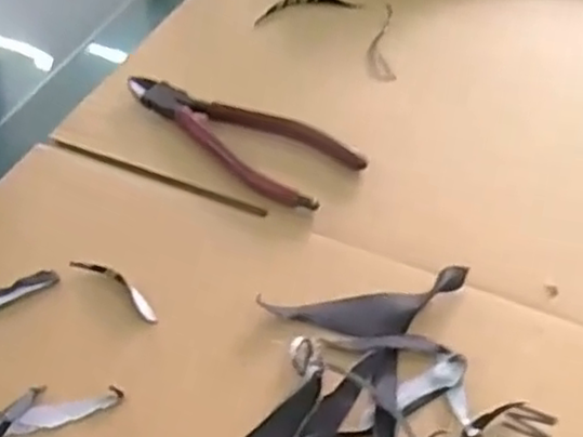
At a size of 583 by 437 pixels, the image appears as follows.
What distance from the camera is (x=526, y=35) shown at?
1.593 feet

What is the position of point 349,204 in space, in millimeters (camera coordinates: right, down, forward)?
(31, -7, 397)

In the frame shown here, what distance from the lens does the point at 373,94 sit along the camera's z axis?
1.495 feet

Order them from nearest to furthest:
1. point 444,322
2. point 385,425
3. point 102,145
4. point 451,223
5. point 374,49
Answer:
1. point 385,425
2. point 444,322
3. point 451,223
4. point 102,145
5. point 374,49

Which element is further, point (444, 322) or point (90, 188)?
point (90, 188)

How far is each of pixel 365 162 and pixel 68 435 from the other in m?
0.205

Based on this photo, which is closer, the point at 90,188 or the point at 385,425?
the point at 385,425

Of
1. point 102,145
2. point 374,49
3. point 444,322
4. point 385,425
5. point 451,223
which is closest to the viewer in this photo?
point 385,425

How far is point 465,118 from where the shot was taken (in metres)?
0.440

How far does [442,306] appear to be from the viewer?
35.1 cm

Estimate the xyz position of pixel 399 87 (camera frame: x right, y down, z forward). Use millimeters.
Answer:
(66, -80, 458)

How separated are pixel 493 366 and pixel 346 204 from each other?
0.382 ft

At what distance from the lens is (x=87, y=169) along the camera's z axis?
1.381 feet

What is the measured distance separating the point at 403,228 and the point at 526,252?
0.061 metres

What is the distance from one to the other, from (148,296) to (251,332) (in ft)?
0.178

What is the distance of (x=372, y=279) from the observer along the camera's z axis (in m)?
0.358

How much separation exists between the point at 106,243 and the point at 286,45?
0.626 feet

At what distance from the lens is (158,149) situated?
1.398 ft

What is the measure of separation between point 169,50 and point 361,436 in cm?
29.0

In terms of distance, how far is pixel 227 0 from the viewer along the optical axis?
0.528 meters

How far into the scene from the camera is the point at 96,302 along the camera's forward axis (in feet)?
1.185

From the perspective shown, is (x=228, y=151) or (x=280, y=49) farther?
(x=280, y=49)

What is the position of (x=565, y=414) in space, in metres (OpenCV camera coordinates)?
(0.113, 0.081, 0.312)
